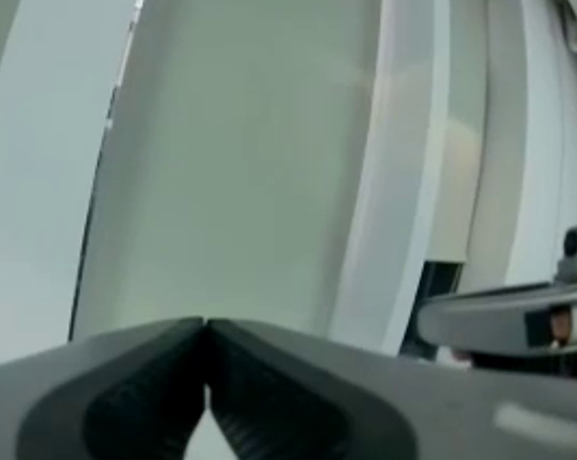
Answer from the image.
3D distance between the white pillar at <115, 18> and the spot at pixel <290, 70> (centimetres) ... 56
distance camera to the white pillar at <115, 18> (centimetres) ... 43
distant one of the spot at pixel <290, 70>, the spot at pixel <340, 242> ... spot at pixel <340, 242>
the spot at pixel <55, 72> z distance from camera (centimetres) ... 40
